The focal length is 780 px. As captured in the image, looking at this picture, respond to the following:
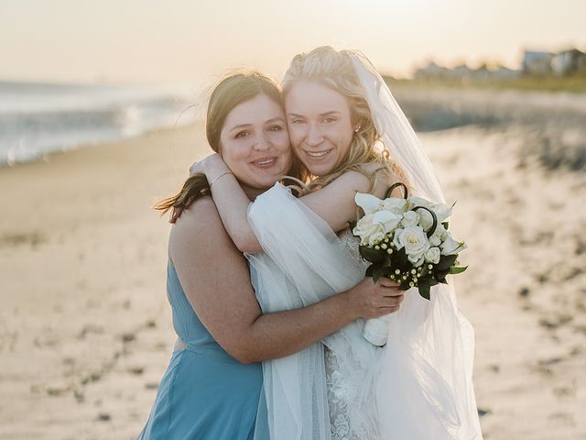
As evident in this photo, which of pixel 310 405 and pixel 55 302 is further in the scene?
pixel 55 302

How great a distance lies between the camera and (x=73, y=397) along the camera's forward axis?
629 cm

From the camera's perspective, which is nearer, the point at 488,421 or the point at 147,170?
the point at 488,421

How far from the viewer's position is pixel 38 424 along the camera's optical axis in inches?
230

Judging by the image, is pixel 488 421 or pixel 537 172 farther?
pixel 537 172

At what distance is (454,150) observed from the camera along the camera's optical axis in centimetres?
2412

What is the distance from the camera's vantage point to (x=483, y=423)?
5.55 meters

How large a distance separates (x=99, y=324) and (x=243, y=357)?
502 cm

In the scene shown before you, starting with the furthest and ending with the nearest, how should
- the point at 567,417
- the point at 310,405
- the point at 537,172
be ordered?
1. the point at 537,172
2. the point at 567,417
3. the point at 310,405

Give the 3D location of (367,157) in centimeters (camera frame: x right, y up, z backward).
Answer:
(36, 30, -373)

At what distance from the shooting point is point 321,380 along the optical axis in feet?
10.8

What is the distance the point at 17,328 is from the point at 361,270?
553 cm

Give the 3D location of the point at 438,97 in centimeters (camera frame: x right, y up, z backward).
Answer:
(1079, 909, -5775)

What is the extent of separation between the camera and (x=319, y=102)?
3.70 meters

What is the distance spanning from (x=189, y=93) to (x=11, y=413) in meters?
75.1

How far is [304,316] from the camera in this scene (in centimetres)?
323

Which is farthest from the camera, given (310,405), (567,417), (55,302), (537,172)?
(537,172)

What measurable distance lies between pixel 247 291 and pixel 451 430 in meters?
1.08

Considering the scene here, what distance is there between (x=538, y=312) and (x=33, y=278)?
6.04 meters

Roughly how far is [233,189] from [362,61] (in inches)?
34.6

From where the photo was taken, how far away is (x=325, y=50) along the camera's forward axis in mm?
3771

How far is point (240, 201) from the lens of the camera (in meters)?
3.41

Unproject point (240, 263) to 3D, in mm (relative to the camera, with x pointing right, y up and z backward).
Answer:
(-227, -187, -3342)
